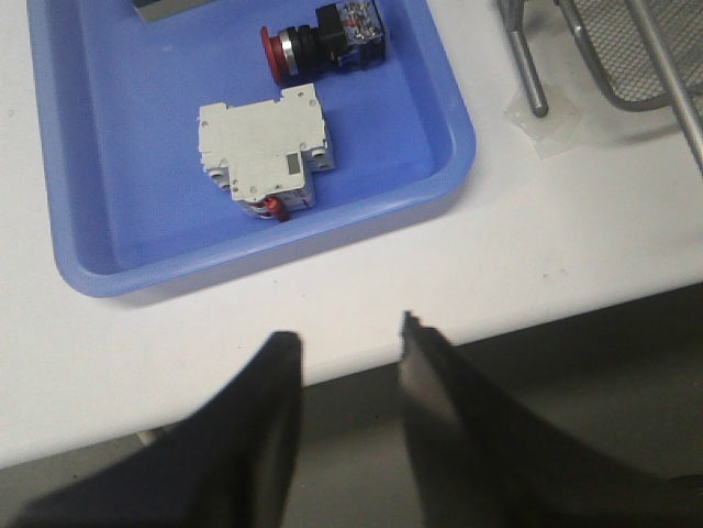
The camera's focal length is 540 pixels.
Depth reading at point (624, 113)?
It's about 33.3 centimetres away.
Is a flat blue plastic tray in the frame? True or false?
true
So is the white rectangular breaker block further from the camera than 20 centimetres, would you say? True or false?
true
